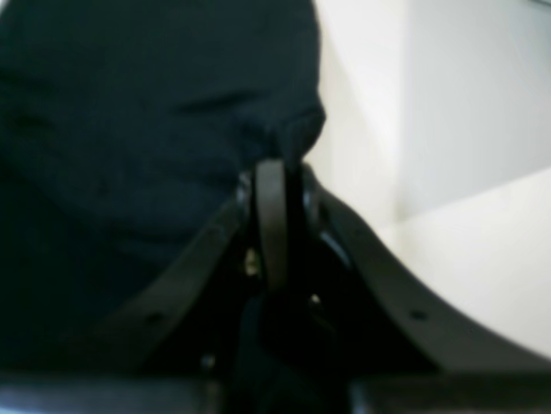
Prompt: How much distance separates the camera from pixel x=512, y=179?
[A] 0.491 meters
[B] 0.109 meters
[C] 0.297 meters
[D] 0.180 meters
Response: D

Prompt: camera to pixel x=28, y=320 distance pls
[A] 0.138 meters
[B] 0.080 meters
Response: A

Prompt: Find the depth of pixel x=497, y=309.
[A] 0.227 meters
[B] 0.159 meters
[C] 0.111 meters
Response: B

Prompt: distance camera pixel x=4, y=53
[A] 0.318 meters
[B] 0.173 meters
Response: B

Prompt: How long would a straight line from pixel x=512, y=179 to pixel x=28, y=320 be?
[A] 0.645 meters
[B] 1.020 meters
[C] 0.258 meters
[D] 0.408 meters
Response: C

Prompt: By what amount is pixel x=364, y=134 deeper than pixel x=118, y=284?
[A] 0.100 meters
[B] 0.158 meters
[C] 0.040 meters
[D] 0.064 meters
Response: C

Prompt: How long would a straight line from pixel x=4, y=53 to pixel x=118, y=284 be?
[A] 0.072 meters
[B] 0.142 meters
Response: B

